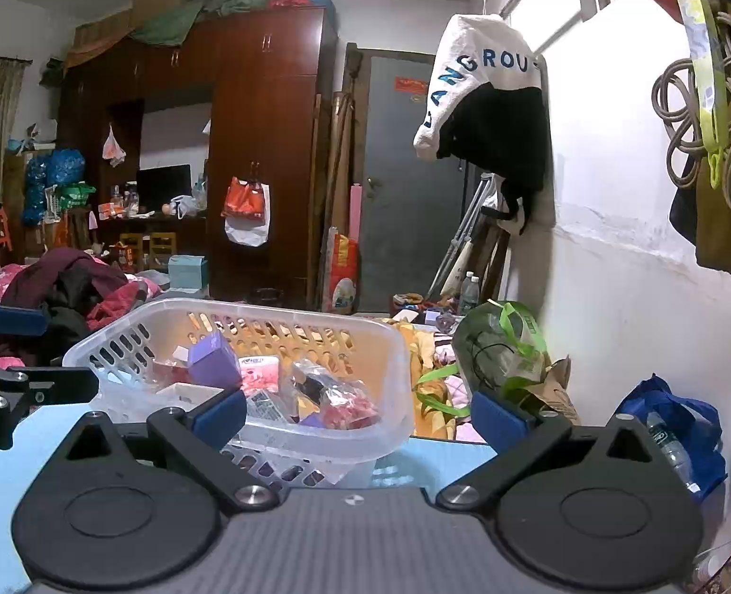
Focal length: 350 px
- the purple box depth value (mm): 292
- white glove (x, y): Not in view
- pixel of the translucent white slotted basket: (269, 313)
